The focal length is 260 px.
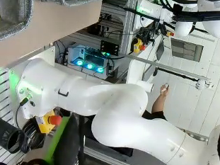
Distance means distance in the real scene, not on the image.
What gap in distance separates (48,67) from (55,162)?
2.438 feet

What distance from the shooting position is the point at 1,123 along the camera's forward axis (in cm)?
74.2

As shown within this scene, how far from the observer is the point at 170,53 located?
306.8 centimetres

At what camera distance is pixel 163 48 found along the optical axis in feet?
9.240

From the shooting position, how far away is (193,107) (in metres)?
3.621

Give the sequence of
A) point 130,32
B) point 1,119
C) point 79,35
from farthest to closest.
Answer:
point 79,35 > point 130,32 > point 1,119

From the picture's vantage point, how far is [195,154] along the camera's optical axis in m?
0.663

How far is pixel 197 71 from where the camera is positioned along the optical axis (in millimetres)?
3378

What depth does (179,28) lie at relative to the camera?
1.642m

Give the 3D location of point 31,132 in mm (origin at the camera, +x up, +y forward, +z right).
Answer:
(-190, 922, -295)

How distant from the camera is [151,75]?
248.0 centimetres

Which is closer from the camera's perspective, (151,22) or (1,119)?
(1,119)

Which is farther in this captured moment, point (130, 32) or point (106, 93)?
point (130, 32)

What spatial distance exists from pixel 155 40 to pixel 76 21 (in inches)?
67.89

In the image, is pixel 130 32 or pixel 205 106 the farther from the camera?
pixel 205 106

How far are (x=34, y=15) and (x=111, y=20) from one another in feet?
6.102

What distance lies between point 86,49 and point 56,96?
186.5cm

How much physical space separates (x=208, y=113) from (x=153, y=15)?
2334 millimetres

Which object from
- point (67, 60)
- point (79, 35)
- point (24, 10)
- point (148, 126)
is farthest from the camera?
point (67, 60)

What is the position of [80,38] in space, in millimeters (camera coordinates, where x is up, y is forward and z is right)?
(341, 1991, -231)

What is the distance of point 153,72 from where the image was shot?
253.9cm

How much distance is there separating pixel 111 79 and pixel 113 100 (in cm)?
167.9

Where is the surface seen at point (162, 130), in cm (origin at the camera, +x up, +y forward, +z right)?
(-13.1, 68.6, 14.1)
